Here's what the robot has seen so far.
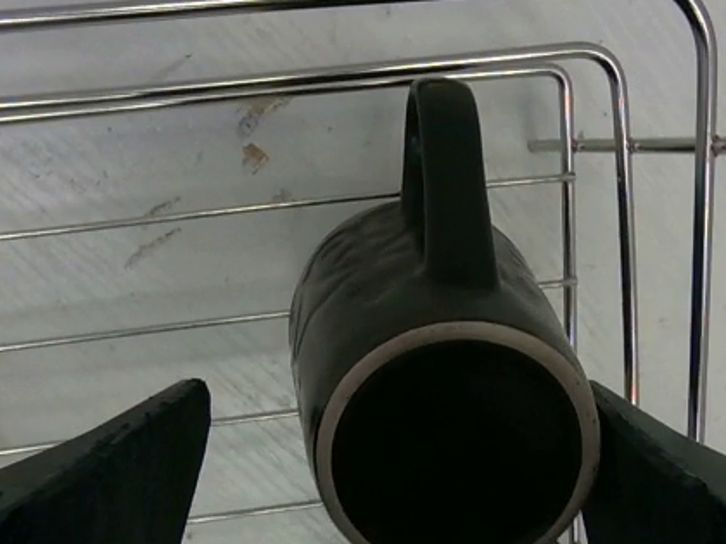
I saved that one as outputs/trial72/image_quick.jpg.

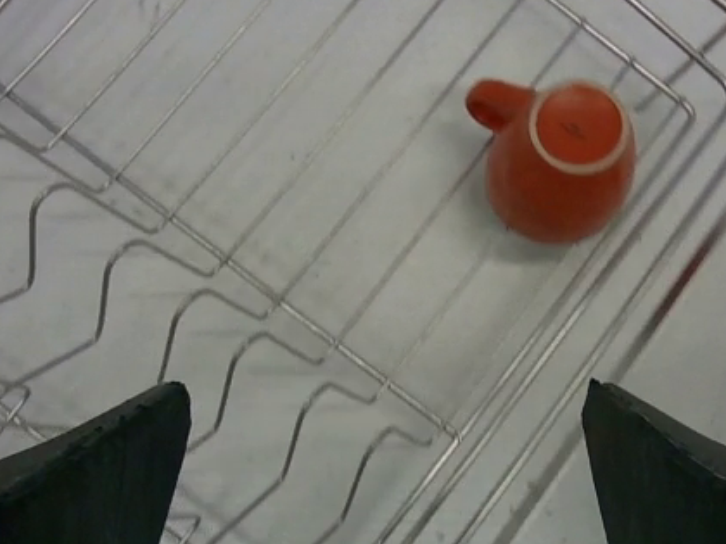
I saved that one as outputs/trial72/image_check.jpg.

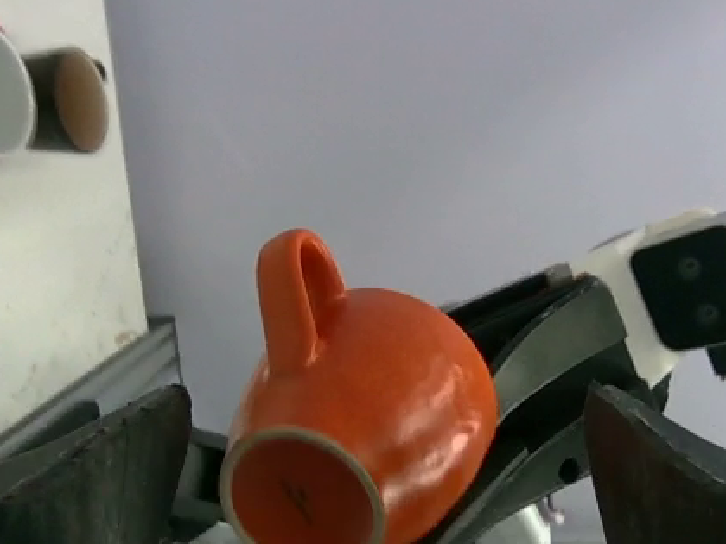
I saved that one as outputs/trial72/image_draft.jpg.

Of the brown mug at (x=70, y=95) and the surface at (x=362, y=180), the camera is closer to the brown mug at (x=70, y=95).
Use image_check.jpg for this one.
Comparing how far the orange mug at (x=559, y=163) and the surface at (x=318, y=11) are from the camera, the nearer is the orange mug at (x=559, y=163).
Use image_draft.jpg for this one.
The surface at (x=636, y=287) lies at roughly 9.6 inches from the camera.
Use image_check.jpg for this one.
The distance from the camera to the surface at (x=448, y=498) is 12.3 inches.
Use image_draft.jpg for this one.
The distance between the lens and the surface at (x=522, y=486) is 7.6 inches.
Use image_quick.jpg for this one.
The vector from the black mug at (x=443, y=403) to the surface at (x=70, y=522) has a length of 2.3 inches.
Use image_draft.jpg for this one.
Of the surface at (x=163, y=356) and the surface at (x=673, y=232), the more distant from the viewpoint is the surface at (x=163, y=356).
